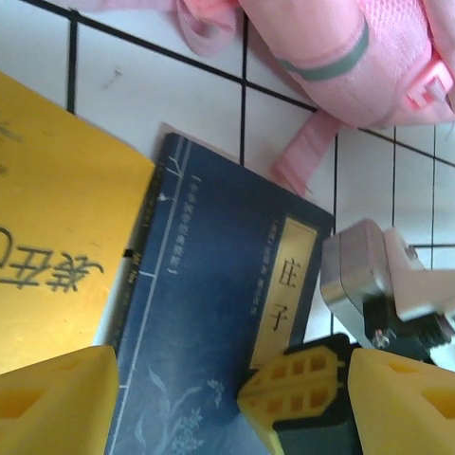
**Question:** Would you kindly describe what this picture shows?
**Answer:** A gripper with yellow fingers is above a white tiled surface with a yellow book, a dark blue book titled in Chinese characters, and a pink bag with straps.

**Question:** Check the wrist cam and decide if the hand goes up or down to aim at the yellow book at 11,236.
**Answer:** Up.

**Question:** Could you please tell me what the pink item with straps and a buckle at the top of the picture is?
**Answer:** A bag, probably a backpack

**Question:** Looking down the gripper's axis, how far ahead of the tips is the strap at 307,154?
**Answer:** 19.0 centimetres.

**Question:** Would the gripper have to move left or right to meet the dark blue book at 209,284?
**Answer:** Left.

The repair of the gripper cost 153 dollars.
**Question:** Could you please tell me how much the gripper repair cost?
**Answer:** The gripper repair cost 153 dollars.

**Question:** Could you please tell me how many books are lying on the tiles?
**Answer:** Two books

